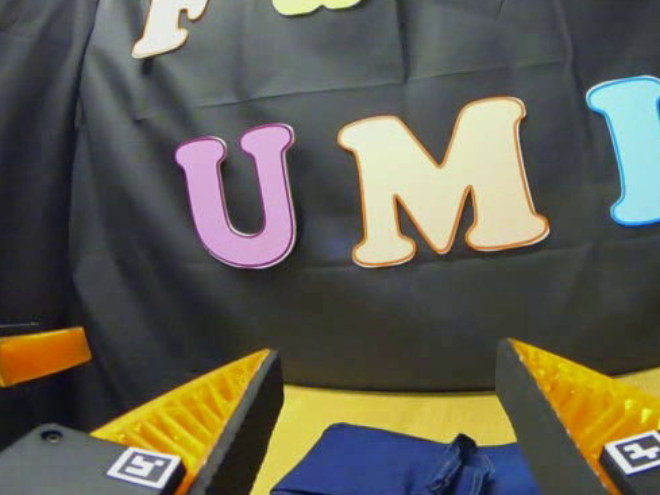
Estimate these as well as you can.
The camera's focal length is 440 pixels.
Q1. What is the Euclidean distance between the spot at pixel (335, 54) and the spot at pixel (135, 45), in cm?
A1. It comes to 54.7 cm.

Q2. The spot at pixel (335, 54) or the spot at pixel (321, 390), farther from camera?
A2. Probably the spot at pixel (321, 390).

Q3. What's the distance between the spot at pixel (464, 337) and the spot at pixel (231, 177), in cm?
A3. The distance is about 60.4 cm.

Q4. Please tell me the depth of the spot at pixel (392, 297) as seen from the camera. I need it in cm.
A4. It's roughly 82.6 cm from the lens.

